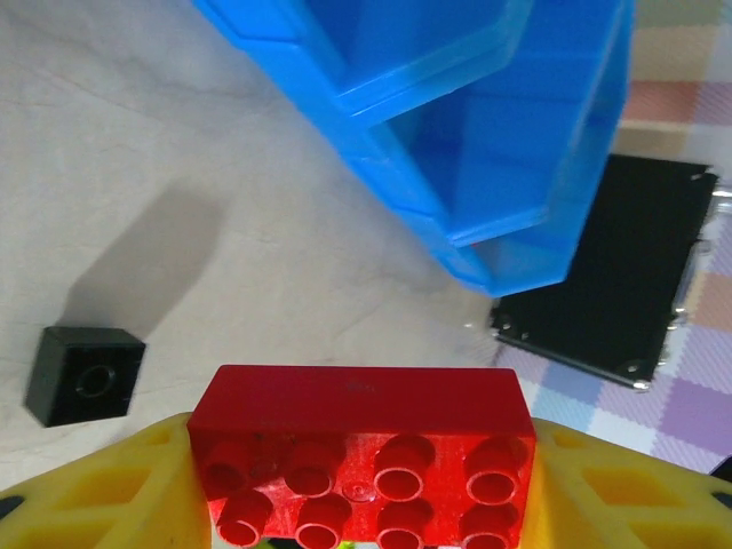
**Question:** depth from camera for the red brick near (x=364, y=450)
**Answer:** Approximately 7.8 cm

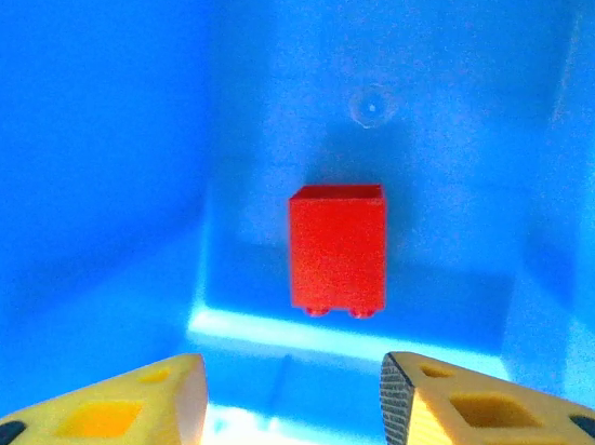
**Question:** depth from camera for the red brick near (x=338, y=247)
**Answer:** Approximately 14.2 cm

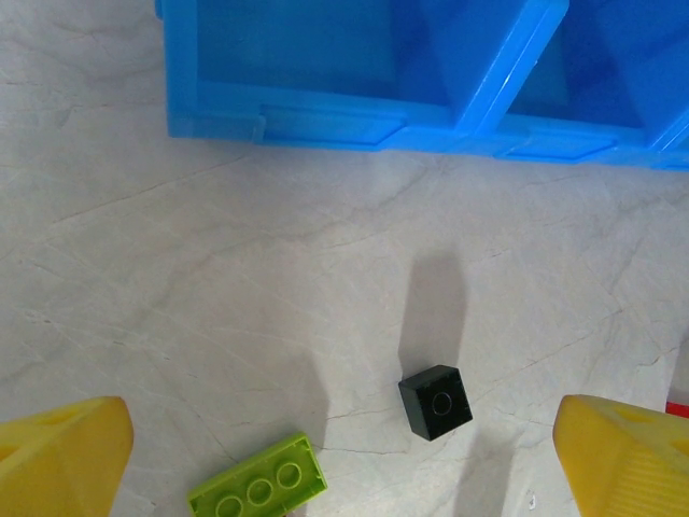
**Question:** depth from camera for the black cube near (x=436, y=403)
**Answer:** Approximately 23.8 cm

